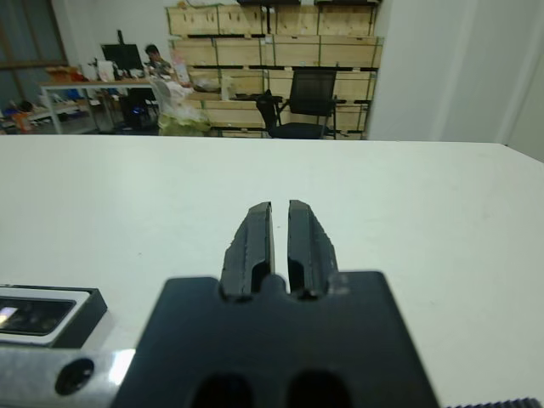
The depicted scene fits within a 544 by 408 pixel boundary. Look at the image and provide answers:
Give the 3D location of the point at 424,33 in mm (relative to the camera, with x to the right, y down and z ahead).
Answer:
(1321, -1697, 2286)

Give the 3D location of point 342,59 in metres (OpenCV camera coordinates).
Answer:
(0.649, -1.663, 2.635)

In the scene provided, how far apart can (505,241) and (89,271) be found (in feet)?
1.366

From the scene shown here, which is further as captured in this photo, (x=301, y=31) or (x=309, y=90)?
(x=301, y=31)

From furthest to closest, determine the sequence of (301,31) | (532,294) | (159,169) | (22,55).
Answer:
(22,55) → (301,31) → (159,169) → (532,294)

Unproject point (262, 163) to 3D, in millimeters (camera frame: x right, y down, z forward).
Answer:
(-36, -104, 483)

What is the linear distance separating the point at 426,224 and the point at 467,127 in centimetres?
301.9

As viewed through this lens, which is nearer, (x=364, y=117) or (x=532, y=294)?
(x=532, y=294)

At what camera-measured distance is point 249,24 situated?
111.93 inches

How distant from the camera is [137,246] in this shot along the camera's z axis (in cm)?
25.9

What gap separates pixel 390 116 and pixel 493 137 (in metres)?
1.063

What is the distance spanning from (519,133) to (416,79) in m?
1.142

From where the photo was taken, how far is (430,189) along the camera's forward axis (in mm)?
383

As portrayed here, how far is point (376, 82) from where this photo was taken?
2.661m

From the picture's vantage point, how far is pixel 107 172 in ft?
1.441

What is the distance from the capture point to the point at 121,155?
515mm

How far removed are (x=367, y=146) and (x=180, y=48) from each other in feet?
11.169

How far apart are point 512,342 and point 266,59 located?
318.5 centimetres

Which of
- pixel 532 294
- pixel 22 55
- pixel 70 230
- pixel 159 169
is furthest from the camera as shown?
pixel 22 55

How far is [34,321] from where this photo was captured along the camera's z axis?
153mm

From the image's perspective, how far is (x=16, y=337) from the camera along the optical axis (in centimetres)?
14.1

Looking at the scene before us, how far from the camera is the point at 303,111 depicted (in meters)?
2.595

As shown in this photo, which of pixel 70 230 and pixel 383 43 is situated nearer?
pixel 70 230
